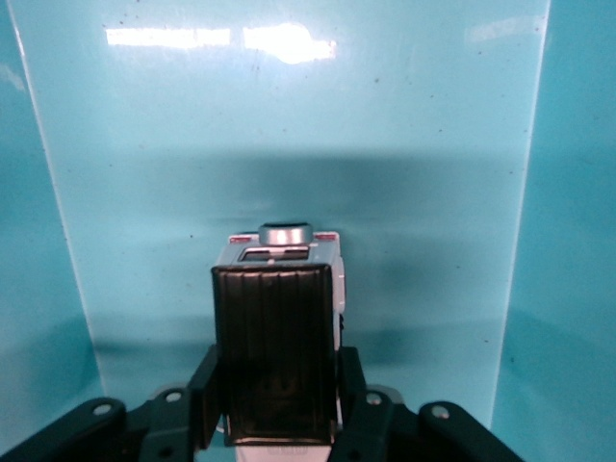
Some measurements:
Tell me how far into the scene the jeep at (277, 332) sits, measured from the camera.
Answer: 13.1 cm
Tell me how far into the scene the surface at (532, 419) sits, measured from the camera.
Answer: 18.7 cm
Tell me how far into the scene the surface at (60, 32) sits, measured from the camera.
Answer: 14.9 cm
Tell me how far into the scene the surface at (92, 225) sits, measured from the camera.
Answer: 17.3 cm
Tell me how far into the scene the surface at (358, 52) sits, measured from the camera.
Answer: 15.8 cm
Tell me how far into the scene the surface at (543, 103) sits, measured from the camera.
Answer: 16.4 cm
